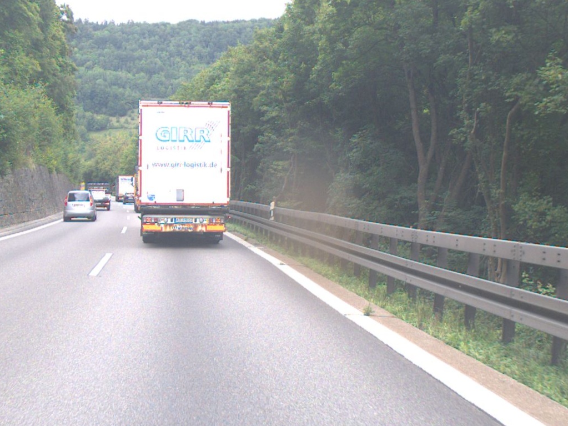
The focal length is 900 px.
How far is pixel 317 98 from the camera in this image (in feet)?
150

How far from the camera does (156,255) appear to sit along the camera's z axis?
2211 centimetres

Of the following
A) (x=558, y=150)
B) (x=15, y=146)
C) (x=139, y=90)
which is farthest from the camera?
(x=15, y=146)

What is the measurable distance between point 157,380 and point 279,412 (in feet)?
4.47

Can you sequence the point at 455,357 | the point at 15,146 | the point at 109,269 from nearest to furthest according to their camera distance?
the point at 455,357 → the point at 109,269 → the point at 15,146

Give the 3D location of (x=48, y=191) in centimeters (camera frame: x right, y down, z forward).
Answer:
(-1525, -130, 5705)

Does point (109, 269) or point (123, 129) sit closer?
point (109, 269)

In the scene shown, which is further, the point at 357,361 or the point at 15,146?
the point at 15,146

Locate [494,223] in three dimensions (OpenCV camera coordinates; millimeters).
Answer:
(5618, 259, 24528)

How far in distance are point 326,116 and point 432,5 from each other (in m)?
17.6

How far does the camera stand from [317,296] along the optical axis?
14293mm

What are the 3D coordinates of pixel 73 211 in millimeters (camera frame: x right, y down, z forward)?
(-10953, -36, 45945)

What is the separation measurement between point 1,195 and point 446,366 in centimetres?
3160

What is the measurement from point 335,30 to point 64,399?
2694 cm

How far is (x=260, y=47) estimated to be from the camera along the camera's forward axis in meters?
57.4

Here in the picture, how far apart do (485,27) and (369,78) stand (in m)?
16.8

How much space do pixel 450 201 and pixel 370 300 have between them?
14881 millimetres

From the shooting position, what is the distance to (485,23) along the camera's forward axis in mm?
22264

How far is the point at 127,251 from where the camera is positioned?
23204 mm

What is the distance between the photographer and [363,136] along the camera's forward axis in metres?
40.0

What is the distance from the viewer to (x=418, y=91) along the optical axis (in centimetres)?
3413

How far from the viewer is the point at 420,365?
27.9 ft

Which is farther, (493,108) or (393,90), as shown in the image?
(393,90)
